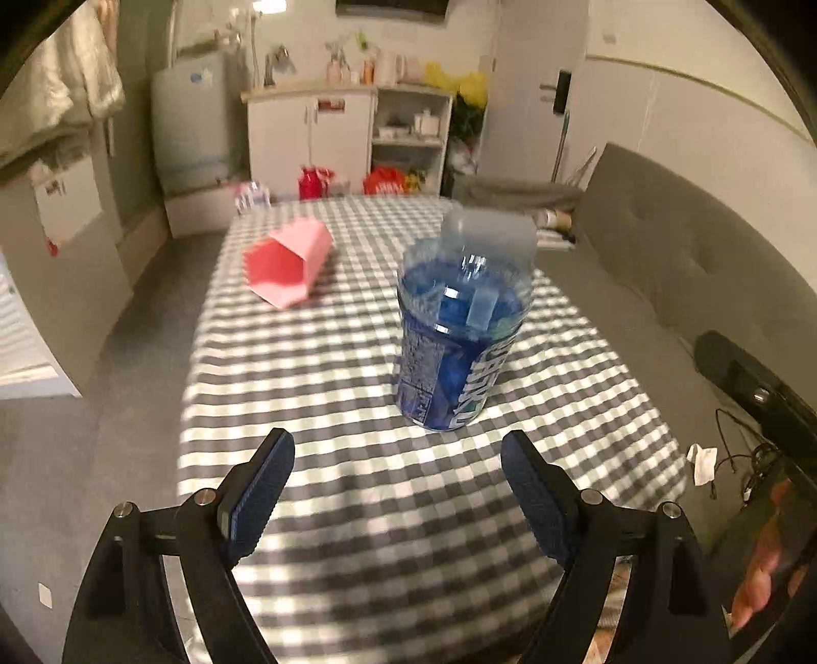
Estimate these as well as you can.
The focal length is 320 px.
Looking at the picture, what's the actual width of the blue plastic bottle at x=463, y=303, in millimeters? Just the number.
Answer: 56
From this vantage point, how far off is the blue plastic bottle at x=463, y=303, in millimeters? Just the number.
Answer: 141
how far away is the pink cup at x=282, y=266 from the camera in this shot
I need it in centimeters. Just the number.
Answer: 28.2
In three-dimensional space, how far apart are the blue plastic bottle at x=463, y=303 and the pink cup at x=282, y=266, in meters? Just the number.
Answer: 0.208
